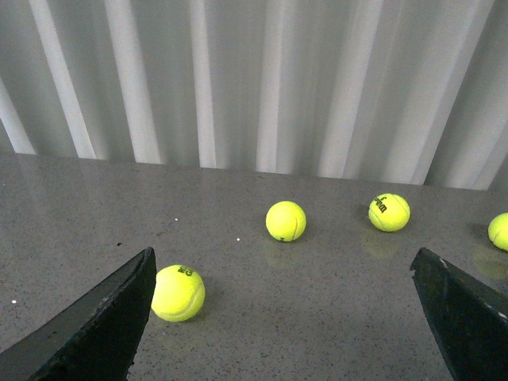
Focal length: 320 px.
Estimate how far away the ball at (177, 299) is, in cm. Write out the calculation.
Actual size ≈ 6.4 cm
Endpoints: (174, 321), (184, 266)
Size in pixels = √((184 - 174)² + (321 - 266)²) = 56 px
Distance from the camera = focal length · actual size / size in pixels = 320 · 6.4 / 56 = 36.6 cm
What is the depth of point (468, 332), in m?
0.077
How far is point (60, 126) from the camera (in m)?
0.737
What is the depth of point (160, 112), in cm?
68.8
